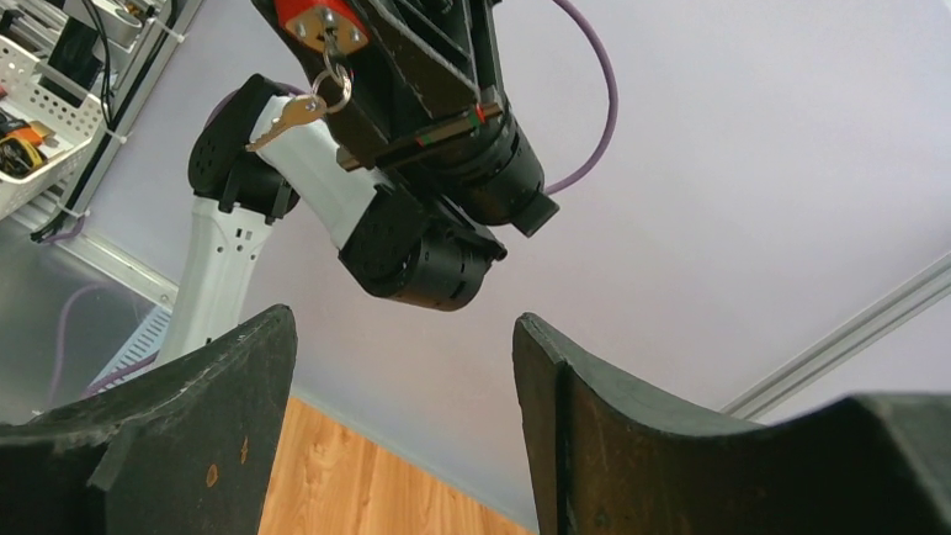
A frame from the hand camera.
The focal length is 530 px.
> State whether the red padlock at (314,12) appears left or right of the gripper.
left
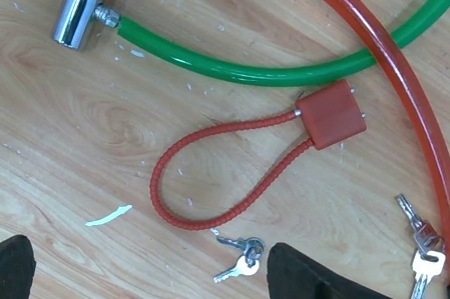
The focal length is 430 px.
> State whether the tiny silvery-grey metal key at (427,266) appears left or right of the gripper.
right
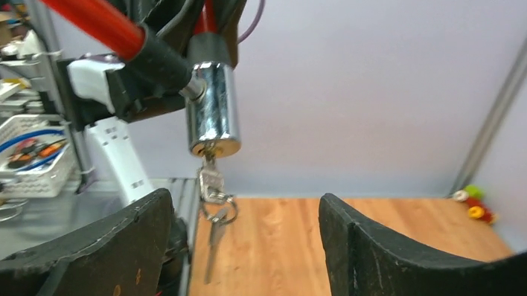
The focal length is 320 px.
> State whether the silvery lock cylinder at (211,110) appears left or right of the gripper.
left
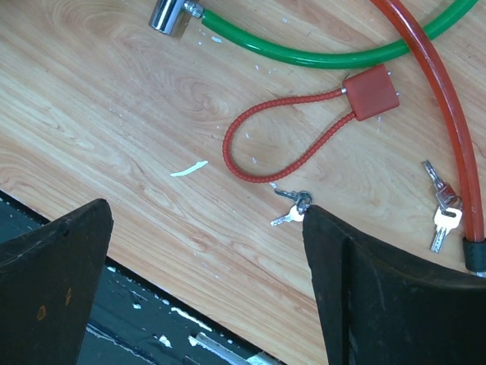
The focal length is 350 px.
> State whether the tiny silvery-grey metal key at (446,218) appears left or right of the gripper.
right
